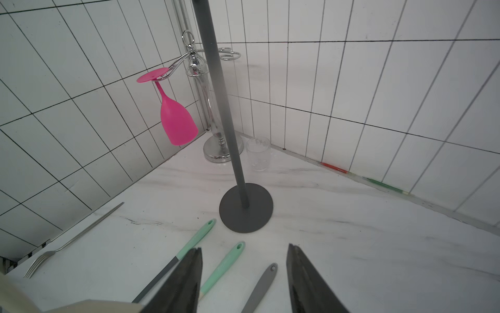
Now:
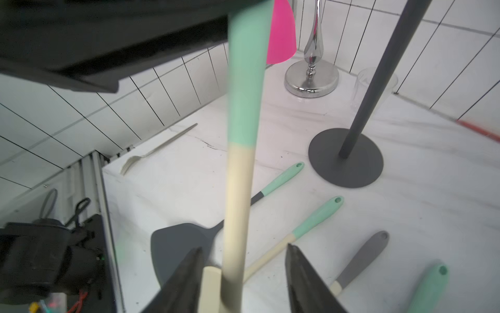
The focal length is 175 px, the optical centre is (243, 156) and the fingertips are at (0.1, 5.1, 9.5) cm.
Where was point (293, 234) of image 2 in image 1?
[202, 290]
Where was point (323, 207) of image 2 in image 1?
[228, 256]
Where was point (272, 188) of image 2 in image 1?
[186, 250]
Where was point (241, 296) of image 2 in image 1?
out of view
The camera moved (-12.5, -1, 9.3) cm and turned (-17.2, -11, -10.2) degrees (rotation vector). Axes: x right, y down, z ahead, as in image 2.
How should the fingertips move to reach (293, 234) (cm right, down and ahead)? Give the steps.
In image 1: (202, 290)
Lens distortion: small
Without the rotation = (202, 290) rotated by (17.2, 11, 10.2) degrees = (225, 213)
Shift in x = 225 − 293 = -68 px
Pixels from centre = 225 − 243 = -18 px
Depth = (focal length × move right − pixels from centre × move ahead) / shift = (175 × (-12.5) − (-18) × 9.3) / (-68) = (-2187.5 − (-167.4)) / (-68) = -2020.1 / (-68) = 29.7 cm
Right of the camera ≈ 8.6 cm
Down from the camera ≈ 12.4 cm
Offset = (right, down, depth) − fingertips = (8.6, 12.4, 29.7) − (0.1, 5.1, 9.5) = (8.5, 7.3, 20.2) cm
Would closing now pinch that exact spot? no
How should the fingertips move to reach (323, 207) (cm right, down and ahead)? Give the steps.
In image 1: (228, 256)
Lens distortion: small
Without the rotation = (228, 256) rotated by (17.2, 11, 10.2) degrees = (250, 194)
Shift in x = 250 − 323 = -73 px
Pixels from centre = 250 − 243 = 7 px
Depth = (focal length × move right − pixels from centre × move ahead) / shift = (175 × (-12.5) − 7 × 9.3) / (-73) = (-2187.5 − 65.1) / (-73) = -2252.6 / (-73) = 30.9 cm
Right of the camera ≈ 14.4 cm
Down from the camera ≈ 8.4 cm
Offset = (right, down, depth) − fingertips = (14.4, 8.4, 30.9) − (0.1, 5.1, 9.5) = (14.3, 3.3, 21.4) cm
Would closing now pinch that exact spot? no
